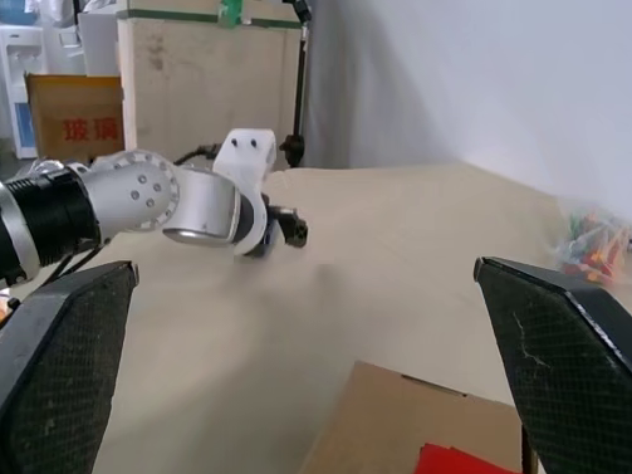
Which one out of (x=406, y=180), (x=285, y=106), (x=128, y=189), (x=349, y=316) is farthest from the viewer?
(x=285, y=106)

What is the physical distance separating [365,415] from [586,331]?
0.187 meters

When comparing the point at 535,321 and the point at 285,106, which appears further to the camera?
the point at 285,106

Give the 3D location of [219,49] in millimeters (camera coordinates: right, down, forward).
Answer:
(-209, -404, 1041)

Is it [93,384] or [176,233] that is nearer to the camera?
[93,384]

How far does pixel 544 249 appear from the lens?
0.625m

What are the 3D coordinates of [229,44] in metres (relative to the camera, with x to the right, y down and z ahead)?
(-0.189, -0.417, 1.048)

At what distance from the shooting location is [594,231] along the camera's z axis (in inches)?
24.54

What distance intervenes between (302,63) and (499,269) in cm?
115.4

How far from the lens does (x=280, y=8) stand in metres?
1.078

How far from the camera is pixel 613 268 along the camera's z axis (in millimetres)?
553

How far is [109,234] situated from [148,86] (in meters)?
0.765

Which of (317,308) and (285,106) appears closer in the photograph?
(317,308)

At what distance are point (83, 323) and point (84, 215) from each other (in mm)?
260

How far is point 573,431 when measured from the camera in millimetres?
73

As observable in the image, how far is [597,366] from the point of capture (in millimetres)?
68

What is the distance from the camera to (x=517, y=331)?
89 millimetres

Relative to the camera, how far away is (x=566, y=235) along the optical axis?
67.1 centimetres

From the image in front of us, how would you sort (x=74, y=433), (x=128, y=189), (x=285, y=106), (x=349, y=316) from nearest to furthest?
1. (x=74, y=433)
2. (x=128, y=189)
3. (x=349, y=316)
4. (x=285, y=106)

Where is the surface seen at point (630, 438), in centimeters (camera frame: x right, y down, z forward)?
(4.0, 2.5, 6.3)

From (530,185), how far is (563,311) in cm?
88.6

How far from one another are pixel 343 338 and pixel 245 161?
18.4cm

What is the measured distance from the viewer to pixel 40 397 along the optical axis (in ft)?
0.197
